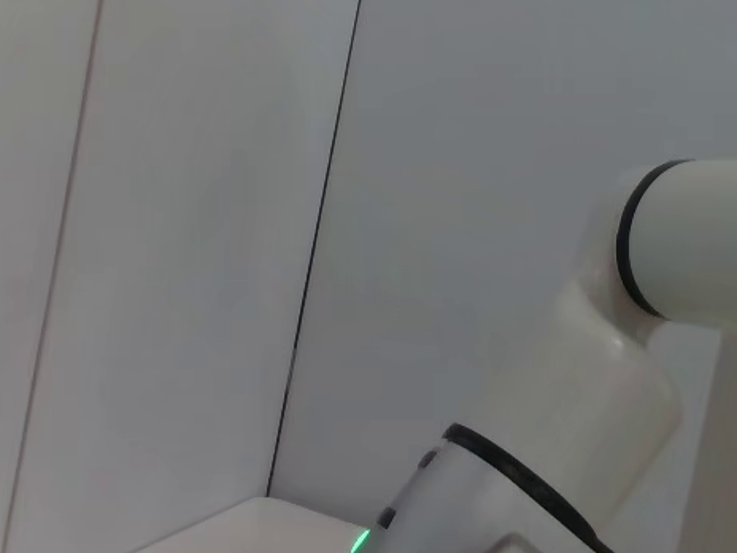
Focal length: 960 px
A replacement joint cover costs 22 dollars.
<question>Estimate the camera's range to the spot at pixel (374, 326). (Unit: cm)</question>
<answer>96.1 cm.</answer>
<question>How far back from the lens is the spot at pixel (267, 539), in cm?</question>
<answer>86.2 cm.</answer>
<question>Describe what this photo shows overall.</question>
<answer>Smooth, pale grey and white panels with thin seams fill most of the view. On the right and along the bottom are thick, light-coloured robot arm parts with black rings at the joints. A small green glow shows near the bottom edge.</answer>
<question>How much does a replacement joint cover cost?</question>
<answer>22 dollars</answer>
<question>Find the real distance, not the image one, between the spot at pixel (374, 326) and the pale panelled wall at (142, 178). (Unit: cm)</question>
<answer>35.7 cm.</answer>
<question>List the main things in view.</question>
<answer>Robot arm, pale panels, green light, pale surface at the bottom</answer>
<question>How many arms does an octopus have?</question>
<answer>Eight</answer>
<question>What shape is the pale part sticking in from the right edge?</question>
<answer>Rounded, like a cylinder</answer>
